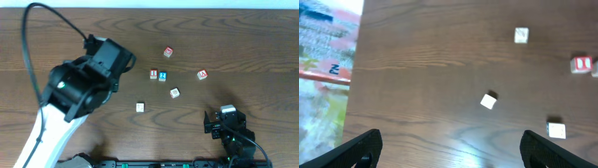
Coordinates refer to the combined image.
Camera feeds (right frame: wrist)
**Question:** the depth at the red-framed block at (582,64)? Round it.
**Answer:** It's roughly 0.34 metres from the lens.

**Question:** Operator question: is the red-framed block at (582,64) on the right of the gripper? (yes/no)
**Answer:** Yes.

